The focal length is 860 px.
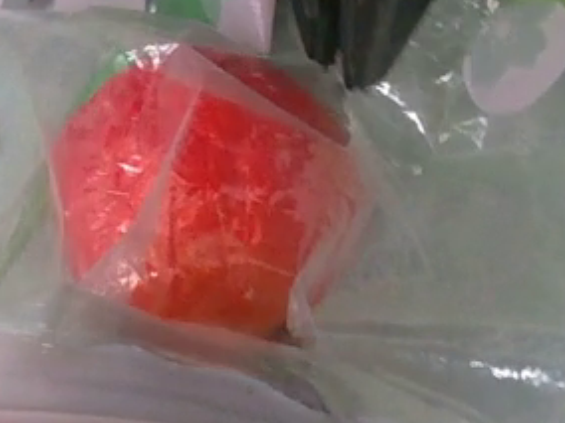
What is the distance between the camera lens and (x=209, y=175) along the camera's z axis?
0.14 m

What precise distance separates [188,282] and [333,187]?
3.2 cm

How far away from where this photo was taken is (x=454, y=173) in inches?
8.60

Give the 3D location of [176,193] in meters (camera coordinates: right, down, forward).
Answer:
(-0.017, -0.003, 0.136)

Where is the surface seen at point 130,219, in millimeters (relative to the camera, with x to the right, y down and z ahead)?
(-24, 1, 136)

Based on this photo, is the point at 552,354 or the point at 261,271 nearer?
the point at 261,271

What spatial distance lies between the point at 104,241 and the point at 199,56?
3.6 centimetres

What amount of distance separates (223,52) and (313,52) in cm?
2.1

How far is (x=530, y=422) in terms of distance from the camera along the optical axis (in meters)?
0.21

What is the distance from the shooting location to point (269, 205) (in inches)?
5.43

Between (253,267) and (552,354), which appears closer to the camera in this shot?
(253,267)

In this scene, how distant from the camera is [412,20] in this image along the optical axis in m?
0.15

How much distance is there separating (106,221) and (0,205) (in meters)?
0.10

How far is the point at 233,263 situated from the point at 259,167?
0.02 meters

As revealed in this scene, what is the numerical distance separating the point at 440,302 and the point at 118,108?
10.4cm

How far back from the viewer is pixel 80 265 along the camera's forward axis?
140mm

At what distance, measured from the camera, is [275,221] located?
13.8 centimetres

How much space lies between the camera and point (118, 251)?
13.5 centimetres

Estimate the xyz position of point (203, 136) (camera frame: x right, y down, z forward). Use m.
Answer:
(-0.013, -0.012, 0.139)

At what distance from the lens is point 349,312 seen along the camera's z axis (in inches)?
8.36
